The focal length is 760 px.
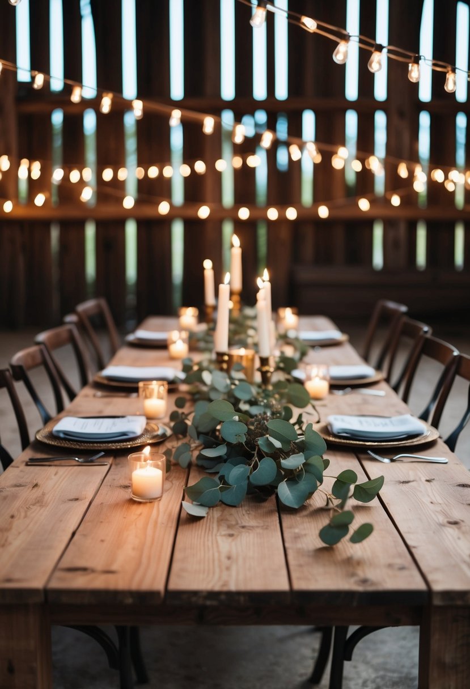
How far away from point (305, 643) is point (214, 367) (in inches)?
38.0

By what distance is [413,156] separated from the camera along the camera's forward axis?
8180 mm

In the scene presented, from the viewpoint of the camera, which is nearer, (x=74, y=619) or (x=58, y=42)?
(x=74, y=619)

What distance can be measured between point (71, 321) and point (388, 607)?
8.22 feet

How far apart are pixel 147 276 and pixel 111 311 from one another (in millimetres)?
543

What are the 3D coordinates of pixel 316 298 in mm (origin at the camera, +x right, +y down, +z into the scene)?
(852, -480, 8039)

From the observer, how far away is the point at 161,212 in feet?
25.8

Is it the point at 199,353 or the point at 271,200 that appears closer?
the point at 199,353

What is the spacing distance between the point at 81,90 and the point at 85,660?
6591 mm

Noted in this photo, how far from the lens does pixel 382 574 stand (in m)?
1.23

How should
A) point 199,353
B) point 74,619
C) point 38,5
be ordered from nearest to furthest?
point 74,619 < point 199,353 < point 38,5

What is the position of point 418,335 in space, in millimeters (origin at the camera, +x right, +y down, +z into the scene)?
(761, -39, 3180)

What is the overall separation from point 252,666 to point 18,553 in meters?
1.13

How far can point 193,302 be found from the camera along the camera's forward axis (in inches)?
328

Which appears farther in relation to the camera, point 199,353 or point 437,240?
point 437,240

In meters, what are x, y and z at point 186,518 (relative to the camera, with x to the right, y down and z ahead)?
(-0.09, 0.34, 1.49)

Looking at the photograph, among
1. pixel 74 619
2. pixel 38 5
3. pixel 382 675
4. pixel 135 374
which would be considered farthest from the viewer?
pixel 38 5

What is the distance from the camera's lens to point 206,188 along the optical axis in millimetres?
8109

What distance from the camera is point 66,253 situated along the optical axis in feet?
27.1

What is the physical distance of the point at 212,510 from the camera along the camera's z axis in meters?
1.53

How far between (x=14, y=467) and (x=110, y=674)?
2.44ft

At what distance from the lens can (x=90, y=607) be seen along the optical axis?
1.24m

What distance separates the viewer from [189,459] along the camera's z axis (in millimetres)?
1727
